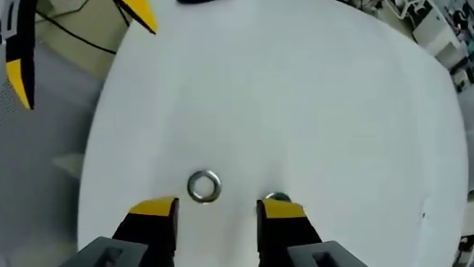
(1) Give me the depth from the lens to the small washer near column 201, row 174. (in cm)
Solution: 18.9
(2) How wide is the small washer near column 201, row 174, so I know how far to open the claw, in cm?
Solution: 3.4
